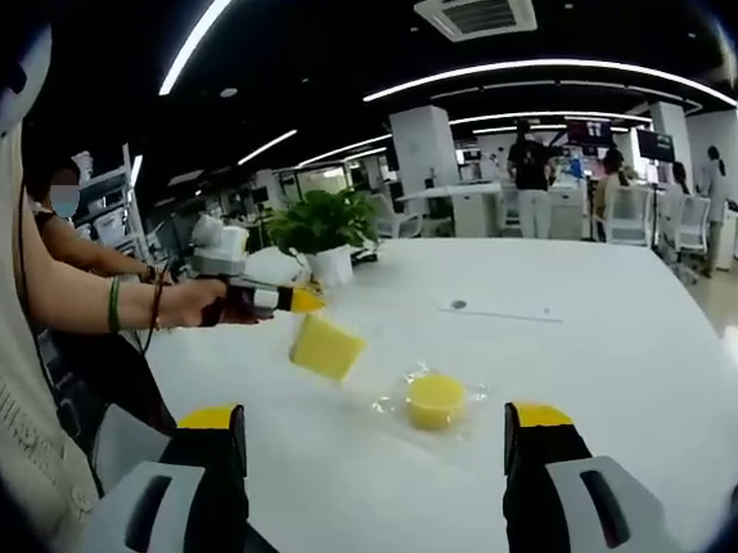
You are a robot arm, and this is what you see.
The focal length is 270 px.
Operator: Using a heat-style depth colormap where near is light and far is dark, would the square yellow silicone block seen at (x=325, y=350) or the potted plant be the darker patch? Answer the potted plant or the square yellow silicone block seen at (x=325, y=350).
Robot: the potted plant
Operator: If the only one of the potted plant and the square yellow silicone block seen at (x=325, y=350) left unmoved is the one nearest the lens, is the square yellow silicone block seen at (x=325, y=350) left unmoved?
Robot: yes
